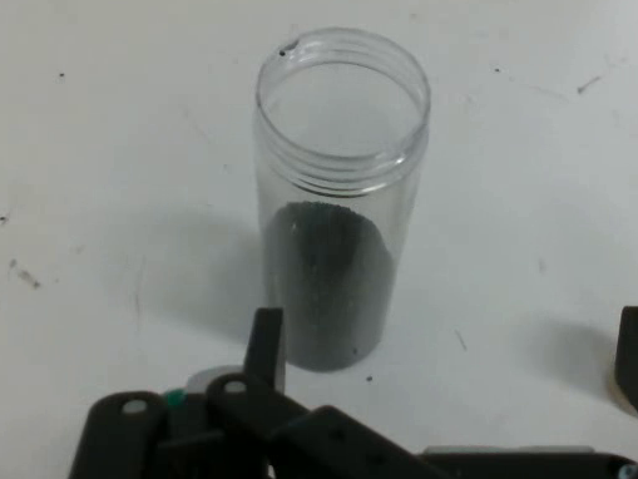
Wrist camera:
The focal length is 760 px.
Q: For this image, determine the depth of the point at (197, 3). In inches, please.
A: 21.2 inches
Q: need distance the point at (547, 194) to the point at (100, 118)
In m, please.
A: 0.281 meters
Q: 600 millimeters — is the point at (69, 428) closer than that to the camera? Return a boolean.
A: true
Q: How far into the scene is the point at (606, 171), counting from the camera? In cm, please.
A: 47.1 centimeters
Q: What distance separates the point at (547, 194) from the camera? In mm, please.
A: 460 millimeters
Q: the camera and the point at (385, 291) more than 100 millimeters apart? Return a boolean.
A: true
